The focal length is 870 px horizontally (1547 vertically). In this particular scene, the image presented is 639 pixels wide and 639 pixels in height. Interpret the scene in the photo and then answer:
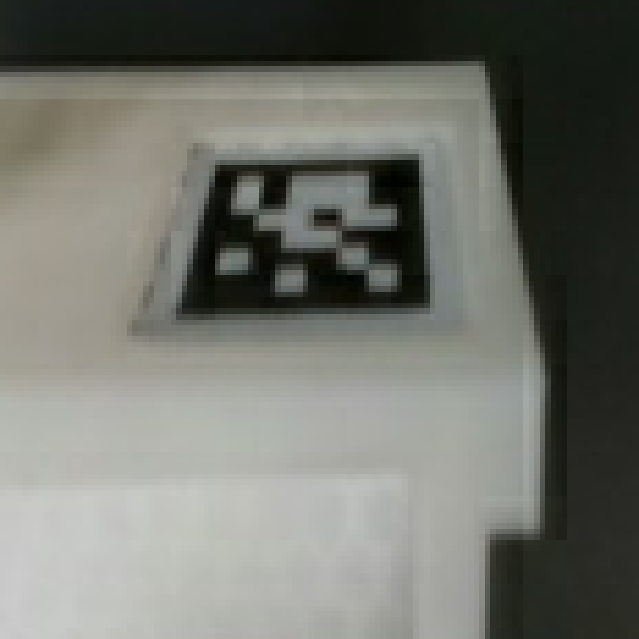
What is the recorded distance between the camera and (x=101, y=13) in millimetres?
160

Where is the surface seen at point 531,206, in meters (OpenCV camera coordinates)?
(0.038, -0.011, 0.152)

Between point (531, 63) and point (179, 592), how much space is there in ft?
0.250

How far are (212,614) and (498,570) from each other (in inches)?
2.52

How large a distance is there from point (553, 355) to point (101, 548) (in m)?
0.080

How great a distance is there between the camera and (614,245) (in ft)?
0.494

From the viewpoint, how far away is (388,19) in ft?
0.495

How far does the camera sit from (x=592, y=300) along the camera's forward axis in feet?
0.502

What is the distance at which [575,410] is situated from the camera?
15.7 centimetres

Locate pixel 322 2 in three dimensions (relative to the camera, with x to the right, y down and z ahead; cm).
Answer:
(0.1, -3.1, 15.2)

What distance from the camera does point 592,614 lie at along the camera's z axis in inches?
6.49

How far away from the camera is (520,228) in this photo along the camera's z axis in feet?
0.502

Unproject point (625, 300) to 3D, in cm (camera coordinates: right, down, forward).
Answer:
(5.5, -0.2, 15.2)

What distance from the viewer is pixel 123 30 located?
16.0 cm

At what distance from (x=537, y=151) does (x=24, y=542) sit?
8.9 cm

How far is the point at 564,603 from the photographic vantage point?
166 mm
